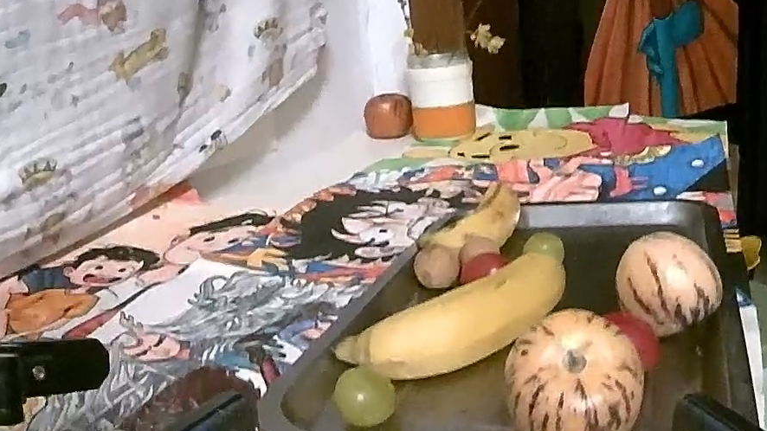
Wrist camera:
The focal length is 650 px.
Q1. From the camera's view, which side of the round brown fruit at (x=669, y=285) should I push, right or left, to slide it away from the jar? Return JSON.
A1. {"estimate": "left"}

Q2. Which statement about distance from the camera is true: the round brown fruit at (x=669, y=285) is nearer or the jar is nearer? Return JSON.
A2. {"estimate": "the round brown fruit is nearer"}

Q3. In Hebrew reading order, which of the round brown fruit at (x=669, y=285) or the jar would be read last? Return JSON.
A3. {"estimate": "the jar"}

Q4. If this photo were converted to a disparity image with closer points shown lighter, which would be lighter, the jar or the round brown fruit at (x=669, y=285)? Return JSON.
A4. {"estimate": "the round brown fruit"}

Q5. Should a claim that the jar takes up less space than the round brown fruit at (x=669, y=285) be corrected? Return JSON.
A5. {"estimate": "yes"}

